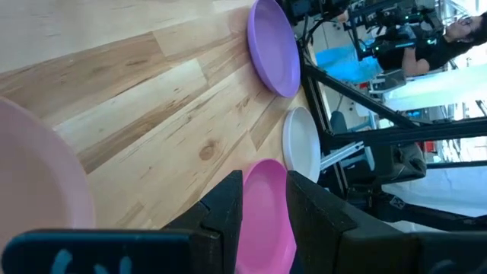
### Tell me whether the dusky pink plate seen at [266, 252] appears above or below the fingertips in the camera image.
below

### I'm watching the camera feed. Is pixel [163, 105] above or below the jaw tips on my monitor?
above

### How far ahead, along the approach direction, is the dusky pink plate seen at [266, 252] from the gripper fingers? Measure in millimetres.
219

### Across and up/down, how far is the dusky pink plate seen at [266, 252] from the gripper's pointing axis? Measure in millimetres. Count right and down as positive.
24, 256

